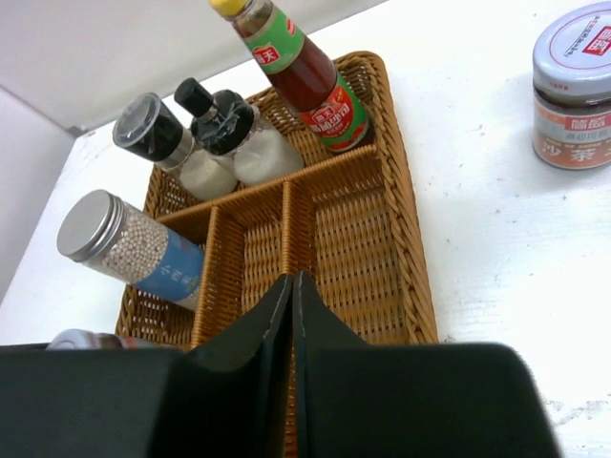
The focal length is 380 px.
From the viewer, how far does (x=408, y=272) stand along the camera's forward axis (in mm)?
245

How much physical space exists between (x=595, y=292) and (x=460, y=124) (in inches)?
7.03

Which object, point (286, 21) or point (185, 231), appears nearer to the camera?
point (286, 21)

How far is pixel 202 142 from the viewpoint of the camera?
0.329m

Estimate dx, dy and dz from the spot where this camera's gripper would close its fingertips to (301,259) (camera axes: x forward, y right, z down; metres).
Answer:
(0.169, 0.000, 0.003)

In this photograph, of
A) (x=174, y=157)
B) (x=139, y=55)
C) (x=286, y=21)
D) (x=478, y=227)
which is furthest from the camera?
(x=139, y=55)

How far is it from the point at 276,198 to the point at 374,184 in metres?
0.093

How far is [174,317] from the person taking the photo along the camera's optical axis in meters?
0.399

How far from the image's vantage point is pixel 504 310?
0.858ft

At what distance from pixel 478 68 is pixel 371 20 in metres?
0.180

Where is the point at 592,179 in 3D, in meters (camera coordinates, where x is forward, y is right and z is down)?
(0.271, 0.208, -0.038)

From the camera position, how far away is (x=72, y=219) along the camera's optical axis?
0.293 m

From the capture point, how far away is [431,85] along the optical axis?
1.252 ft

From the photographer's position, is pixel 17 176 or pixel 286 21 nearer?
pixel 286 21

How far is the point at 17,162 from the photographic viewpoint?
74.0 centimetres

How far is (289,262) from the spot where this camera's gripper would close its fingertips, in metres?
0.150

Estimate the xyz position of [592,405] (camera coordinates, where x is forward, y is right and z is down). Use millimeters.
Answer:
(218, 168, 102)

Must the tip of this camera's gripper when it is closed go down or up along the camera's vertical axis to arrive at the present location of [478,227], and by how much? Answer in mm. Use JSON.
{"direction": "up", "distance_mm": 23}

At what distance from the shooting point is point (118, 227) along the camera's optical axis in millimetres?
281

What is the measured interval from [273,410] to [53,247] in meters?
0.699

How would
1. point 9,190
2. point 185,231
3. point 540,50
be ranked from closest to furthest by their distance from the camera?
point 540,50 < point 185,231 < point 9,190

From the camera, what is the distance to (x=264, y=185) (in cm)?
34.6

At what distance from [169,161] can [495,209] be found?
306 mm

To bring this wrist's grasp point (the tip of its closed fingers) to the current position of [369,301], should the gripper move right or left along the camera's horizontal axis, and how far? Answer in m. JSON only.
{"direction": "right", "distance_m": 0.055}

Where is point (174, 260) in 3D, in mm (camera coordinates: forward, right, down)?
(325, -115, 24)

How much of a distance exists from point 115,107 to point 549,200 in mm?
770
